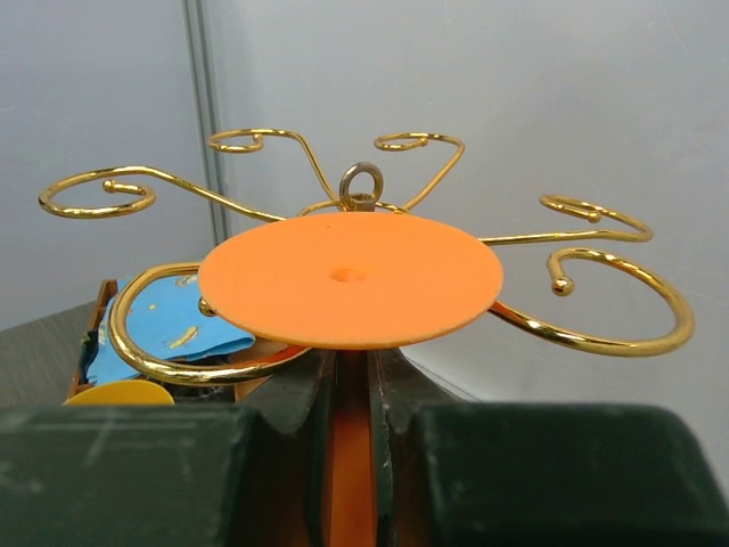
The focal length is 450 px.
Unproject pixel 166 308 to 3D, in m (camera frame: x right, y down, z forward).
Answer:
(-0.252, 0.039, 0.587)

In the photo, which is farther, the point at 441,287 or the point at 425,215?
the point at 425,215

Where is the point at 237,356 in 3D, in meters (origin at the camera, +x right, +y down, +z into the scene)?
(-0.143, 0.091, 0.527)

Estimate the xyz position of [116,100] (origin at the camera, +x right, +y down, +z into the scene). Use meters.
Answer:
(-0.386, -0.284, 0.707)

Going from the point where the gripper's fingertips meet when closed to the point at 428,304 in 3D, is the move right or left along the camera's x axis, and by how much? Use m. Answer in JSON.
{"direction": "right", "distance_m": 0.018}

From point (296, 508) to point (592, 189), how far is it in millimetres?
419

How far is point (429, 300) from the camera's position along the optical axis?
0.328 feet

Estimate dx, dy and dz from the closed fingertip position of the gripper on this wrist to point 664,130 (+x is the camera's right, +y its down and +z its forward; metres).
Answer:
(0.244, -0.135, 0.199)

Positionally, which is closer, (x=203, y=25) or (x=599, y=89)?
(x=599, y=89)

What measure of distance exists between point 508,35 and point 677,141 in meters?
0.174

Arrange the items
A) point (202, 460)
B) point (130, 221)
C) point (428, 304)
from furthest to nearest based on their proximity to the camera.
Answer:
point (130, 221), point (428, 304), point (202, 460)

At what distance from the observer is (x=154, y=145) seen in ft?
2.528

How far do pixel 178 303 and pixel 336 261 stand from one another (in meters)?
0.535

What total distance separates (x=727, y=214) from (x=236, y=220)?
761 mm

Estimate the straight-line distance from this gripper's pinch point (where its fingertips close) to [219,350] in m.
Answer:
0.389

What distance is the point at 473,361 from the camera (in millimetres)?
565

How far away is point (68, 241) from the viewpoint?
2.390ft

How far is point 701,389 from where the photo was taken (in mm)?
387

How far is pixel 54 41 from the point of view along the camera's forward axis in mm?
627

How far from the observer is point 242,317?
0.095m

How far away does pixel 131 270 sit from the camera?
32.23 inches

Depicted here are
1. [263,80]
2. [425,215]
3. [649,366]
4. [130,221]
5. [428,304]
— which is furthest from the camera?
[130,221]

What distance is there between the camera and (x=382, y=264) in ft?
0.384

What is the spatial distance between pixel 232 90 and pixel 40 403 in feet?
1.781

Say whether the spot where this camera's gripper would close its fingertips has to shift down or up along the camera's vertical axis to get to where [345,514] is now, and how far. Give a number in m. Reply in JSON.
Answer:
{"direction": "down", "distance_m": 0.037}

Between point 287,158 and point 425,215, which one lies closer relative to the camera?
point 425,215

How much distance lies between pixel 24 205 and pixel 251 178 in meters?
0.346
